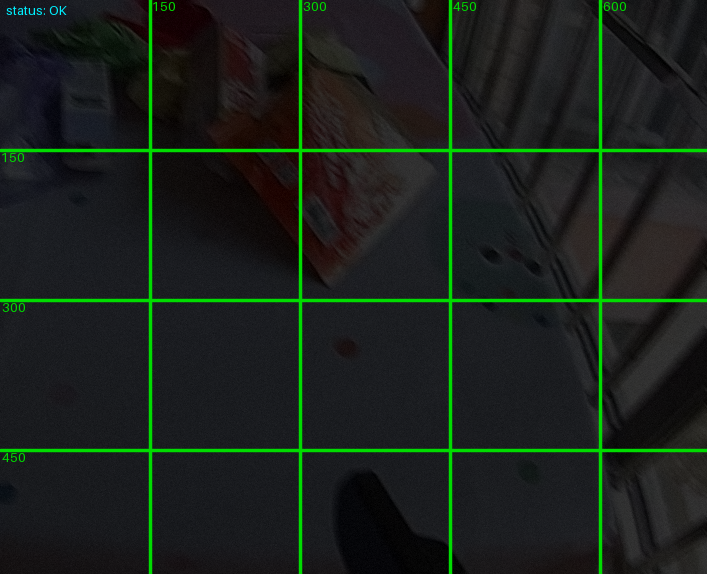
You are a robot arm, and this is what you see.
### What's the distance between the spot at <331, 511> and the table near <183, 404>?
Approximately 0.093m

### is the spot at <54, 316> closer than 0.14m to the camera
No

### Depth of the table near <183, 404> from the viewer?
Approximately 0.295m

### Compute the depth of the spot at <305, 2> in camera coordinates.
Approximately 0.668m

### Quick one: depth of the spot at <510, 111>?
Approximately 1.137m

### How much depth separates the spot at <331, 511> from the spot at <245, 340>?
Approximately 0.053m

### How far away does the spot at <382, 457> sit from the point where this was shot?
Approximately 0.302m

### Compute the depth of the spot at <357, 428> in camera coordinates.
Approximately 0.309m

